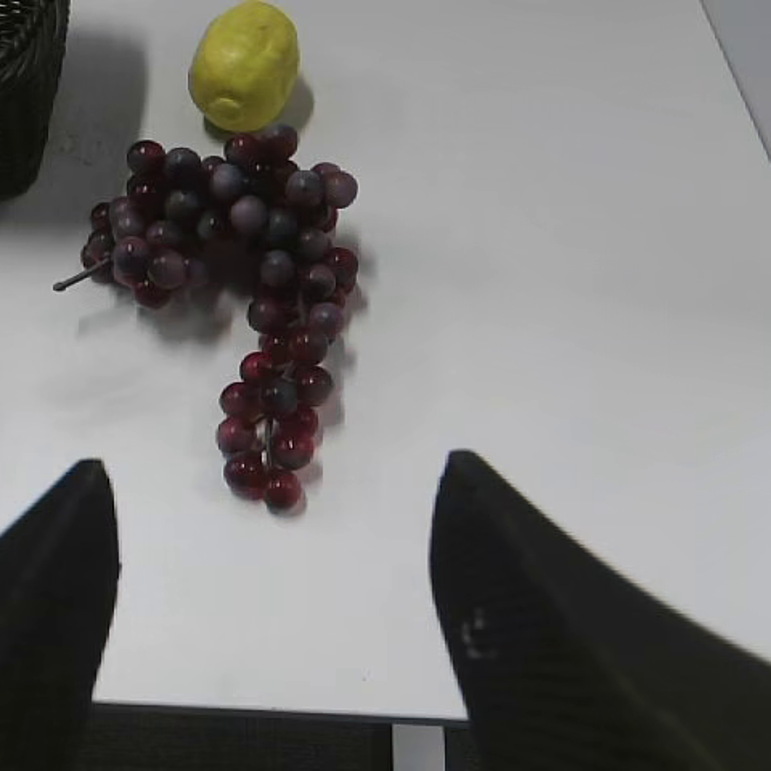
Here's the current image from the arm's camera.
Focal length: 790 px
Along the tool axis, the grape located at (278, 265) sits beyond the tool tip by 303 millimeters.
